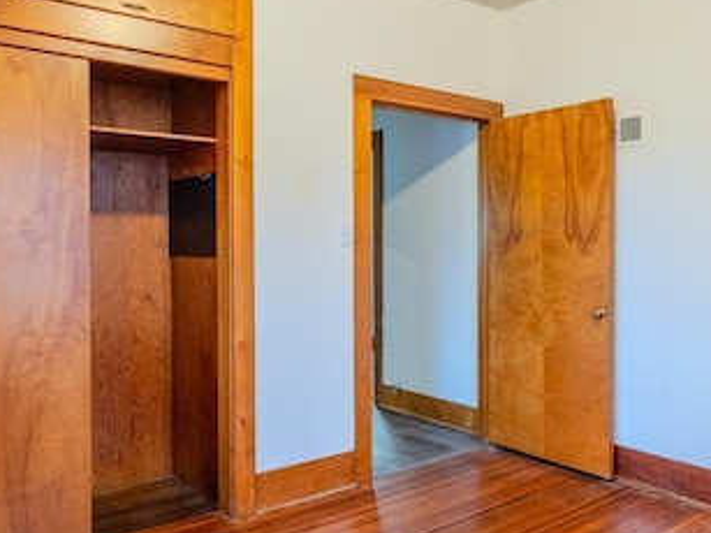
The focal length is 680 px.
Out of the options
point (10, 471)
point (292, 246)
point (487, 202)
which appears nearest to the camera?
point (10, 471)

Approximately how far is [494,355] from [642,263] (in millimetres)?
1178

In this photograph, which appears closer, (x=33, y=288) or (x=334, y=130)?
(x=33, y=288)

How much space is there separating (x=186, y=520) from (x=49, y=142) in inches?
69.0

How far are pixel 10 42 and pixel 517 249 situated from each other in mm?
2611

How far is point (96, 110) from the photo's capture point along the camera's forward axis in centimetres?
353

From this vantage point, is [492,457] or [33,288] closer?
[33,288]

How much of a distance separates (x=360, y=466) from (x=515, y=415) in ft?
3.24

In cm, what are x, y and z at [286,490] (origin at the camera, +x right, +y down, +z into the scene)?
(-30, 106, 345)

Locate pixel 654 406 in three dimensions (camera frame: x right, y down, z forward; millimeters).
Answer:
(1536, 726, 3315)

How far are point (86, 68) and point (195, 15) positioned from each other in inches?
20.5

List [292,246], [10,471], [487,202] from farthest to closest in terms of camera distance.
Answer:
[487,202], [292,246], [10,471]

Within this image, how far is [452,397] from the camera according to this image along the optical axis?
4620mm

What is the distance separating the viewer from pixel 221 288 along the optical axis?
3.32 metres

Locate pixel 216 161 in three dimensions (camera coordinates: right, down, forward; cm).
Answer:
(-62, -50, 334)

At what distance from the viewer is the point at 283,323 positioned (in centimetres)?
342

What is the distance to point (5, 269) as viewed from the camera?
9.31ft

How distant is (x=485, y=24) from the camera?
4.09m

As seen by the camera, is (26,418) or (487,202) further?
(487,202)

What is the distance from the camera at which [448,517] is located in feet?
10.4

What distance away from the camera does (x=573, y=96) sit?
3.69 metres

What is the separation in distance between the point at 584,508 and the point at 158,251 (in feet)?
8.28

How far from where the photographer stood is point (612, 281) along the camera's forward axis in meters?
3.37
